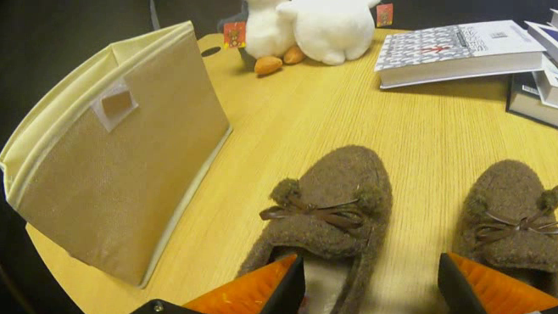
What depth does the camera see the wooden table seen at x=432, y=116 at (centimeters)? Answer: 30.5 cm
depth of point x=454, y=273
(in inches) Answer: 4.0 in
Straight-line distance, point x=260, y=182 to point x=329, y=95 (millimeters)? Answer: 181 mm
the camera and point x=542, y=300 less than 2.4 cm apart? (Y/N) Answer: N
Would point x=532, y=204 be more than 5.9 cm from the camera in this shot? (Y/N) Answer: Y
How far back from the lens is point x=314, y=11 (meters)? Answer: 0.394 m
